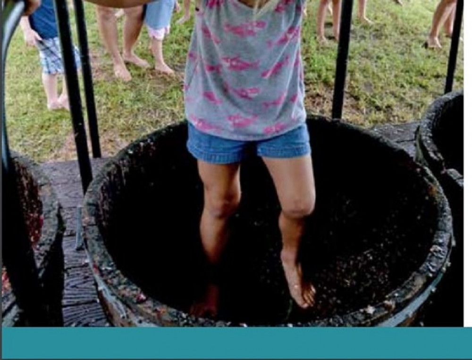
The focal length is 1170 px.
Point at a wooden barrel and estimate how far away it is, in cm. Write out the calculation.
Pixel: (337, 249)
Edges: (85, 238), (450, 232)
Size in the image = √((450 - 85)² + (238 - 232)²) = 365 px
Real size ≈ 92.0 cm
Distance from the camera = focal length · real size / size in the image = 1170 · 92.0 / 365 = 294.9 cm
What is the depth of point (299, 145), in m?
2.592
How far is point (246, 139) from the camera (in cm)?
256.7
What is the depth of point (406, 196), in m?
2.830
